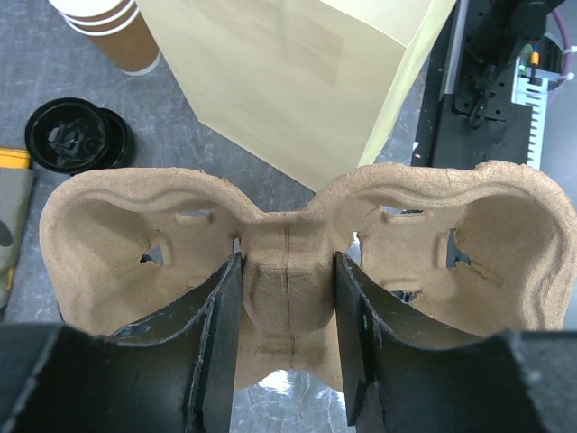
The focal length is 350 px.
<question>how far away is the surface at [440, 41] from the camera in this shot
Measure in cm.</question>
<answer>47.7</answer>
<question>The surface at [174, 161] vs the surface at [239, 37]: is the first one nearer the camera?</question>
<answer>No.</answer>
<question>The surface at [376, 187] or the surface at [227, 75], farther from camera?</question>
<answer>surface at [227, 75]</answer>
<question>The surface at [227, 75] from the surface at [174, 161], distance (cm)?</question>
<answer>18.7</answer>
<question>I need the actual distance from the surface at [440, 41] to the surface at [239, 37], not the on-screen one. Measure in cm.</question>
<answer>36.6</answer>
<question>I want to know how far the surface at [199, 247] is from the camera. Measure in cm.</question>
<answer>18.3</answer>
<question>Give me the direct distance from the surface at [199, 247] to the surface at [376, 187]. Measure in cm.</question>
<answer>10.0</answer>
